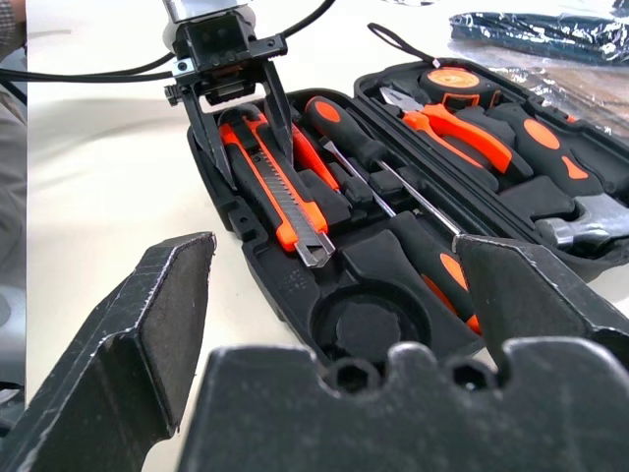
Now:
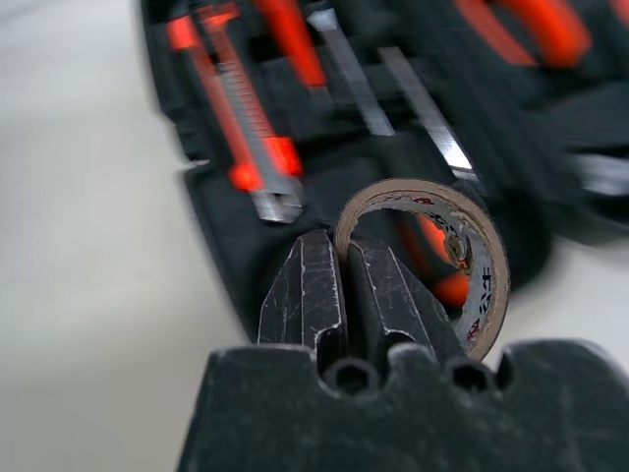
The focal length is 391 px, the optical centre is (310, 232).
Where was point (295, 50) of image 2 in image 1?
[315, 165]
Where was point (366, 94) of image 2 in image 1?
[371, 191]
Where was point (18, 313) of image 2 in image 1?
hidden
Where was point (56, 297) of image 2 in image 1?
hidden
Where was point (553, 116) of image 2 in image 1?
[507, 197]
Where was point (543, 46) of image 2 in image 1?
[485, 158]
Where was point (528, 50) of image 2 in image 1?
[476, 161]
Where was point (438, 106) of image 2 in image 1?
[427, 196]
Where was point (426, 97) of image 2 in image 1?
[416, 191]
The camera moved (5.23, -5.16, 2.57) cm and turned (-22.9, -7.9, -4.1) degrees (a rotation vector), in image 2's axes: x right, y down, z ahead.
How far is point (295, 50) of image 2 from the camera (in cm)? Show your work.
Match in image 1: (315, 165)
Lens distortion: small
With the camera's turn undone = (315, 165) rotated by (22.9, 7.9, 4.1) degrees = (388, -18)
Disparity in x = 388 − 295 = 93 px
Pixels from centre = 388 − 310 = 78 px
Depth = (focal length × move right − pixels from centre × move ahead) / disparity = (391 × 5.23 − 78 × 2.57) / 93 = (2044.93 − 200.46) / 93 = 1844.47 / 93 = 19.8 cm
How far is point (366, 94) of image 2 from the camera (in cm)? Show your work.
Match in image 1: (371, 191)
Lens distortion: small
With the camera's turn undone = (371, 191) rotated by (22.9, 7.9, 4.1) degrees = (451, 19)
Disparity in x = 451 − 366 = 85 px
Pixels from centre = 451 − 310 = 141 px
Depth = (focal length × move right − pixels from centre × move ahead) / disparity = (391 × 5.23 − 141 × 2.57) / 85 = (2044.93 − 362.37) / 85 = 1682.56 / 85 = 19.8 cm
